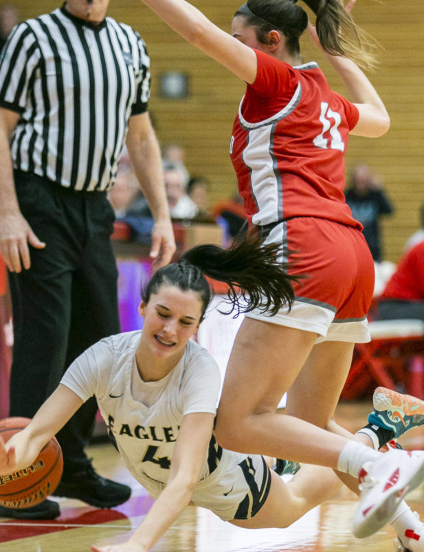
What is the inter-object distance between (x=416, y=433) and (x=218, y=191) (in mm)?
13843

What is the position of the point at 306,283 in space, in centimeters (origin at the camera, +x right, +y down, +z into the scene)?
(27, 2, 599)

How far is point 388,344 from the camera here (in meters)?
18.2

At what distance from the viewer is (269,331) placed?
19.6 feet

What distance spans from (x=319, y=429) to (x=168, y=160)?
17.6m

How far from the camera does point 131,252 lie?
12662 millimetres

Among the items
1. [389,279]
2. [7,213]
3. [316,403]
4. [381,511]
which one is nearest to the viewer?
[381,511]

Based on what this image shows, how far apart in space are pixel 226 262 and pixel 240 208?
11289 millimetres

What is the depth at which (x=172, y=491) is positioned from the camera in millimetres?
5676

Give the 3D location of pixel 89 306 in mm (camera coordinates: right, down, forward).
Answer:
(-486, 121, 8202)

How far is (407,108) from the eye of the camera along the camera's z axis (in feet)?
87.1

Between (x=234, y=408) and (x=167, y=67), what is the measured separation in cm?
2147

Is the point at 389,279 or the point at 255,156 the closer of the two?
the point at 255,156

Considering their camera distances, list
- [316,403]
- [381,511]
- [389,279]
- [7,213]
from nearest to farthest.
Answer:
1. [381,511]
2. [316,403]
3. [7,213]
4. [389,279]

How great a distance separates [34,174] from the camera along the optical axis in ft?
26.2

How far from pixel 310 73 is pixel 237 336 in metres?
0.86

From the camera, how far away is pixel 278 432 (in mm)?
5903

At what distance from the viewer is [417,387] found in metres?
17.3

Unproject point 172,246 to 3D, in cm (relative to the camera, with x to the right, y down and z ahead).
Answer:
(-16, -12, 851)

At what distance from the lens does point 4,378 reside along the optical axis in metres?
11.2

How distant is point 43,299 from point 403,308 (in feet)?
33.7

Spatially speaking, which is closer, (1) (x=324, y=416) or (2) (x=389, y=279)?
(1) (x=324, y=416)

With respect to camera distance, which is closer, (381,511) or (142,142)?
(381,511)
